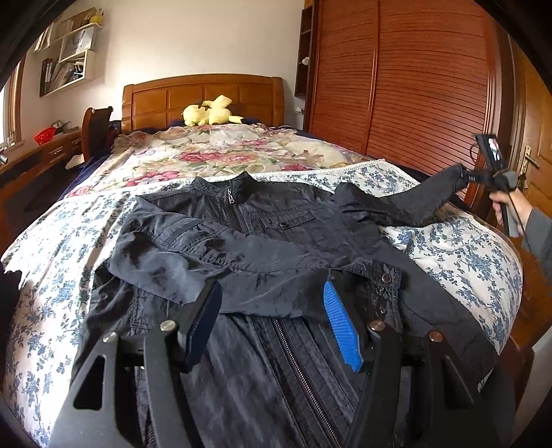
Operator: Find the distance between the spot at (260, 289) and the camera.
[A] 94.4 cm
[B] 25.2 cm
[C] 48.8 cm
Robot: B
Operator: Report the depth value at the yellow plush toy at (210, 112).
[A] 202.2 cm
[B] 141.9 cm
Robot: B
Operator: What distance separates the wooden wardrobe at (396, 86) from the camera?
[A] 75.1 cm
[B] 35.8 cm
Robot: A
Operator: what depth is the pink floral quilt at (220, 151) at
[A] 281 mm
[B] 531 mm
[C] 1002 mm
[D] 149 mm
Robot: C
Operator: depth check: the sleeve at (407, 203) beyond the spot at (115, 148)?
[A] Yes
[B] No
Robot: B
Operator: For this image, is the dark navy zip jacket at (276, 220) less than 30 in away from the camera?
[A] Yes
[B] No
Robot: A
